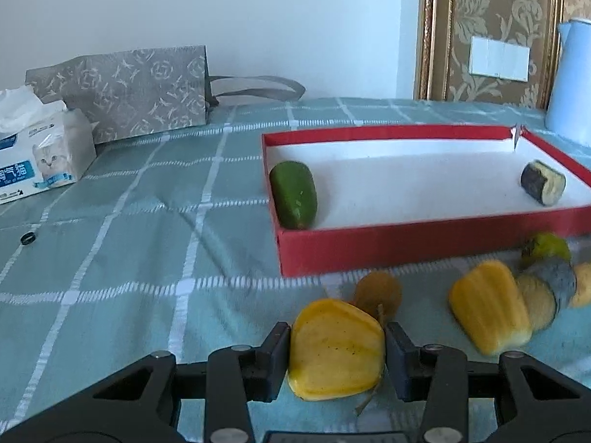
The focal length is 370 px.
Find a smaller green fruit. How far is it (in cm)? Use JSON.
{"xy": [295, 194], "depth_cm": 25.2}
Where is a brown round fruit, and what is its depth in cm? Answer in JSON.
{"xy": [380, 292], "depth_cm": 17.9}
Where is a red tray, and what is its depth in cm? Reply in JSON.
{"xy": [438, 243], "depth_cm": 23.1}
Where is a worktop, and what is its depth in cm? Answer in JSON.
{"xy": [97, 270], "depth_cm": 22.0}
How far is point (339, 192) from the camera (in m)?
0.315
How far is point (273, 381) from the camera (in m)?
0.104
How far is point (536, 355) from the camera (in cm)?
17.2
